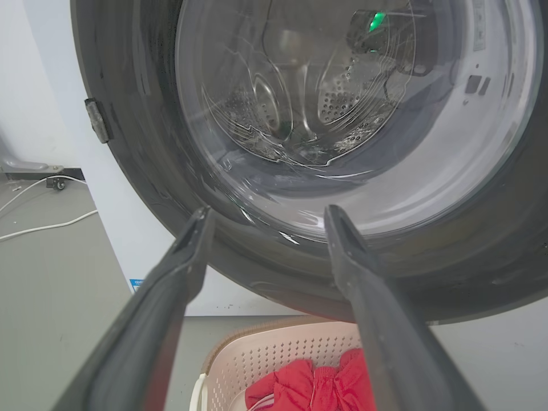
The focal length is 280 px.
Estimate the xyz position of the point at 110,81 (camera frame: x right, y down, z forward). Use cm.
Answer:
(-16.6, -12.5, 27.5)

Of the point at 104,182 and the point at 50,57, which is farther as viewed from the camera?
the point at 104,182

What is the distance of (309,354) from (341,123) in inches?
15.22

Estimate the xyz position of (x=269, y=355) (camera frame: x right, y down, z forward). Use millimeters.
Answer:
(-8, 248, 464)

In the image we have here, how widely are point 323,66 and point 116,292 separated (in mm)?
656

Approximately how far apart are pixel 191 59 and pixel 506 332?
2.596 feet

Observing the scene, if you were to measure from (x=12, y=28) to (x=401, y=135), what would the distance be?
108.2 centimetres

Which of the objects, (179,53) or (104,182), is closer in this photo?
(179,53)

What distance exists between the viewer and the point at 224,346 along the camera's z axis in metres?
0.407

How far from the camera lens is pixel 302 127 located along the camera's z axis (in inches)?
15.75

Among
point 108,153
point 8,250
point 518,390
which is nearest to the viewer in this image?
point 108,153

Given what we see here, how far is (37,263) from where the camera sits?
0.725m

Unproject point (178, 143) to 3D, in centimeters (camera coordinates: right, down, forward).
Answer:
(-11.5, -7.5, 33.6)

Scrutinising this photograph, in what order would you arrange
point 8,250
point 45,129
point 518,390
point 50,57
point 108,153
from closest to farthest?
point 50,57 → point 108,153 → point 518,390 → point 8,250 → point 45,129

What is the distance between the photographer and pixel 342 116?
39.2 cm

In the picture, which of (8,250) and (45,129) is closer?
(8,250)

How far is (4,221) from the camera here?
33.74 inches

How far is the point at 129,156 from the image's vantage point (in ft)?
1.059

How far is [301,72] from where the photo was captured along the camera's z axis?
35.7 cm

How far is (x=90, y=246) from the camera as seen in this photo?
2.542 feet

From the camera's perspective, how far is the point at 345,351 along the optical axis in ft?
1.564

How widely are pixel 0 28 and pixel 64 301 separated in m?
0.805

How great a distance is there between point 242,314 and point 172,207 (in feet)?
1.038
